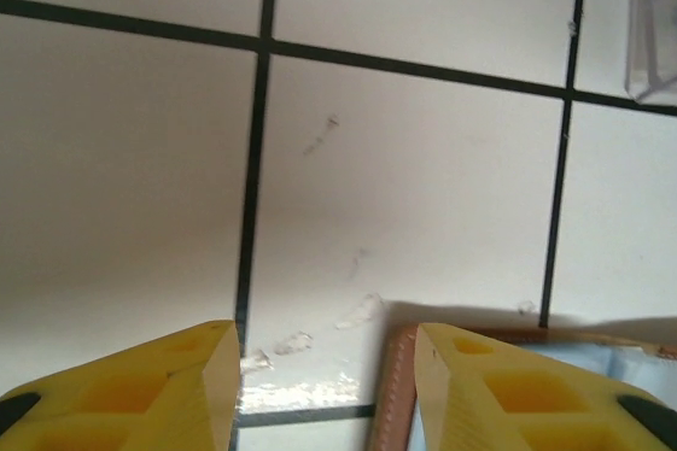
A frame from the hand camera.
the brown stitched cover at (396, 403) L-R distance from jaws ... Right 20mm
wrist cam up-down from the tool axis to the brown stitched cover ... Down 47mm
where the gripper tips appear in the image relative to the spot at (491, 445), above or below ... Above
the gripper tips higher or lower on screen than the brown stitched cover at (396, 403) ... Higher
